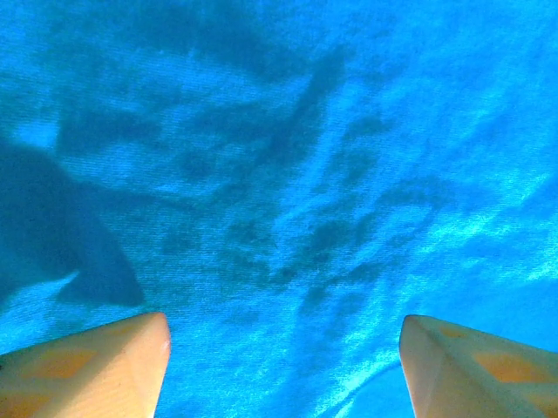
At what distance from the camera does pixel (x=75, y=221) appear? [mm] 87
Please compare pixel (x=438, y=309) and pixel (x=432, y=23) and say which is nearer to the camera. pixel (x=432, y=23)
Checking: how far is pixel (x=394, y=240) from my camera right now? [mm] 108
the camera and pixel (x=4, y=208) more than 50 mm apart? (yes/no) Yes
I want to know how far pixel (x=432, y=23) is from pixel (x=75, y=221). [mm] 111
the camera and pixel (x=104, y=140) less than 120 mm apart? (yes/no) Yes
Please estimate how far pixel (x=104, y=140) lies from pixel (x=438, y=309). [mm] 118
